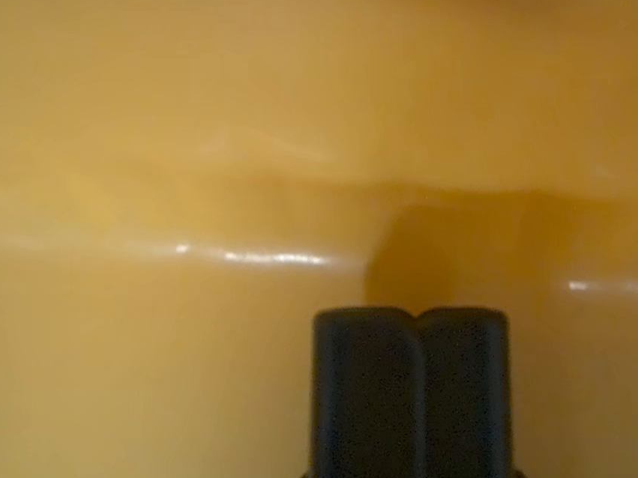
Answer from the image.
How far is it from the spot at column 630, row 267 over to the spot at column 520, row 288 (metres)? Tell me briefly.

My estimate is 0.019 meters.

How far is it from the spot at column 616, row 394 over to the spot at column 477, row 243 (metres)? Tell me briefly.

My estimate is 0.035 meters.

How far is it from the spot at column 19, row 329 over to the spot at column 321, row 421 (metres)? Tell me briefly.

My estimate is 0.064 meters.

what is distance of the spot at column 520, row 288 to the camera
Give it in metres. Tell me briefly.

About 0.088 meters from the camera.

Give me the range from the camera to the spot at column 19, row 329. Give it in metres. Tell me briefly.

Somewhere near 0.105 meters.

